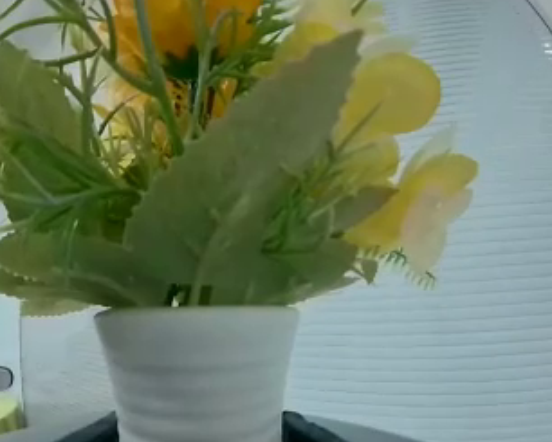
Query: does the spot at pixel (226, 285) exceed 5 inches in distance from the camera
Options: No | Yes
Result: No
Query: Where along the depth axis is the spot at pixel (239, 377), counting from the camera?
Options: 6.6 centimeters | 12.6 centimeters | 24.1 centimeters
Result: 6.6 centimeters
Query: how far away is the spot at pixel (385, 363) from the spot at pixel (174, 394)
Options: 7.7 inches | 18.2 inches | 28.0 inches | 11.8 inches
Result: 18.2 inches
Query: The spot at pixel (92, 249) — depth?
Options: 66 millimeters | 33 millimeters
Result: 66 millimeters
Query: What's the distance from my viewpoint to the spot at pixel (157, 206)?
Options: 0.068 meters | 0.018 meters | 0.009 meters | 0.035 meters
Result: 0.068 meters
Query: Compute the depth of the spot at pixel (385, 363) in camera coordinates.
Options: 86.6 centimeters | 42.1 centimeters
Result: 42.1 centimeters
